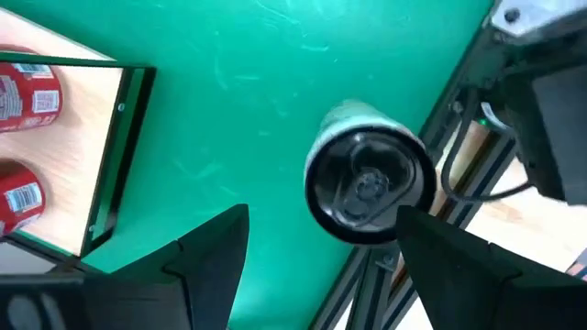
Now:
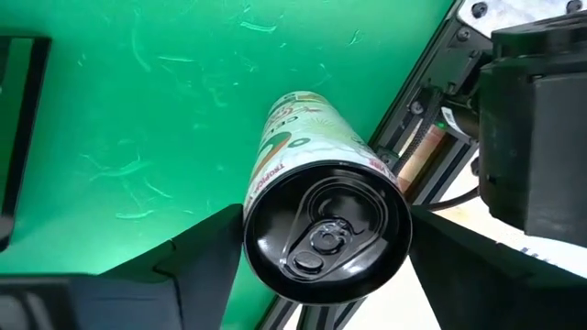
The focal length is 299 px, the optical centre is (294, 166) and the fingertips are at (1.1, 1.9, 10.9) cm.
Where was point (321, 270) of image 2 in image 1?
[366, 216]
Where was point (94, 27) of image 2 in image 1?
[187, 58]
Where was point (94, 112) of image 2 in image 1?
[183, 125]
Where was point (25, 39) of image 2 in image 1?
[139, 69]
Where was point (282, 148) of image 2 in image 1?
[329, 126]
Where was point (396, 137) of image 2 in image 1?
[439, 135]
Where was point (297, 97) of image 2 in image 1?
[345, 102]
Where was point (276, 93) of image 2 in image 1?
[329, 102]
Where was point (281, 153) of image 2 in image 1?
[329, 128]
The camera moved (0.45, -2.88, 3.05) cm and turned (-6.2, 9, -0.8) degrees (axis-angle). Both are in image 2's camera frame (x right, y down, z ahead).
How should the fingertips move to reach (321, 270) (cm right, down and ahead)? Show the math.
Same point in image 1: (366, 216)
Lens distortion: small
Without the rotation = (366, 216) rotated by (6.2, -9, 0.8) degrees = (317, 183)
Parallax in y = 183 − 270 = -87 px
Pixels from centre = 183 − 166 = 17 px
Depth = (focal length × move down − pixels from centre × move ahead) ÷ parallax = (299 × (-2.88) − 17 × 3.05) ÷ (-87) = (-861.12 − 51.85) ÷ (-87) = -912.97 ÷ (-87) = 10.5 cm
Right of the camera = (x − centre x) × depth ÷ focal length = (321 − 294) × 10.5 ÷ 299 = 0.9 cm
Down from the camera = (y − centre y) × depth ÷ focal length = (270 − 166) × 10.5 ÷ 299 = 3.7 cm
Offset = (right, down, depth) − fingertips = (0.9, 3.7, 10.5) − (1.1, 1.9, 10.9) = (-0.2, 1.8, -0.4) cm
Between the fingers? maybe
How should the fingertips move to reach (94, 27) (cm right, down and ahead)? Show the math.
Same point in image 1: (187, 58)
Lens distortion: small
Without the rotation = (187, 58) rotated by (6.2, -9, 0.8) degrees = (125, 8)
Parallax in x = 125 − 94 = 31 px
Pixels from centre = 125 − 294 = -169 px
Depth = (focal length × move right − pixels from centre × move ahead) ÷ parallax = (299 × 0.45 − (-169) × 3.05) ÷ 31 = (134.55 − (-515.45)) ÷ 31 = 650 ÷ 31 = 21.0 cm
Right of the camera ≈ -14.3 cm
Down from the camera ≈ -9.9 cm
Offset = (right, down, depth) − fingertips = (-14.3, -9.9, 21.0) − (1.1, 1.9, 10.9) = (-15.4, -11.8, 10.1) cm
Between the fingers? no
